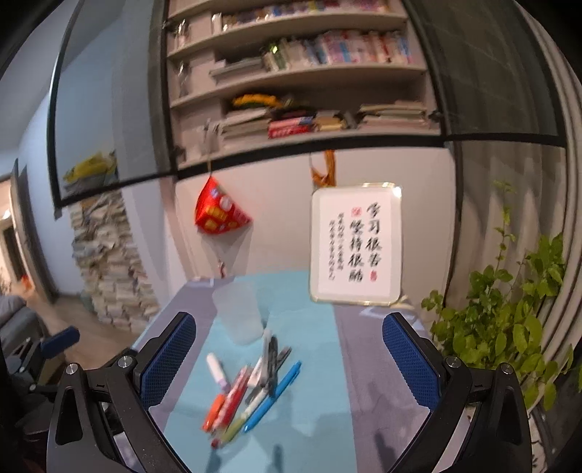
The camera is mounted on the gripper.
Measured from the camera, the point at (x=167, y=176) is 0.715 m away.
The depth at the point at (x=179, y=374) is 0.307 m.
Between the point at (x=409, y=157) and the point at (x=393, y=94), the object deeper in the scene is the point at (x=393, y=94).
In camera coordinates, the point at (x=193, y=354) has a depth of 0.356 m.
From where the picture was taken, the point at (x=162, y=265) is about 0.832 m away.
